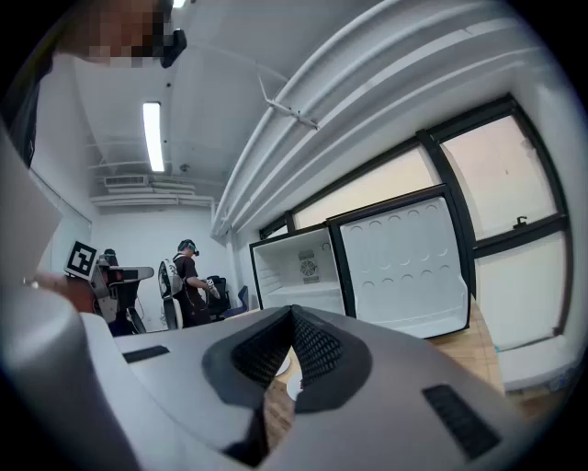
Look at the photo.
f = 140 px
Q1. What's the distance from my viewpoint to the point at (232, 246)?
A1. 280.9 centimetres

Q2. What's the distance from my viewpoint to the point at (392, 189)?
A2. 93.1 centimetres

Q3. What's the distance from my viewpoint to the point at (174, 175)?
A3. 219.8 centimetres

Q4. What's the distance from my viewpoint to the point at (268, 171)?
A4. 125.8 centimetres

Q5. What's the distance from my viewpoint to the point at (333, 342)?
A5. 6.2 centimetres

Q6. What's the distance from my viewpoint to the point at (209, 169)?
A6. 241.2 centimetres

